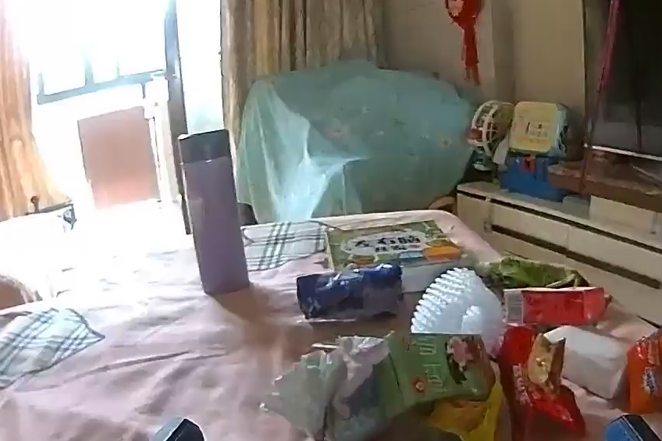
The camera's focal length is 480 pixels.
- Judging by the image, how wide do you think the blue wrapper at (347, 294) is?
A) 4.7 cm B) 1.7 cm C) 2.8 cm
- A)
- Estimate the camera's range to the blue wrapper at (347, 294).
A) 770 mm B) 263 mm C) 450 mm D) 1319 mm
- C)
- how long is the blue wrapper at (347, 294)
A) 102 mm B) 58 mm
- A)
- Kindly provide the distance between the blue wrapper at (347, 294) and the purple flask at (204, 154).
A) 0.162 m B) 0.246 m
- B)
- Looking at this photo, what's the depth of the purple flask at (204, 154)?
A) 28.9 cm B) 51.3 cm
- B)
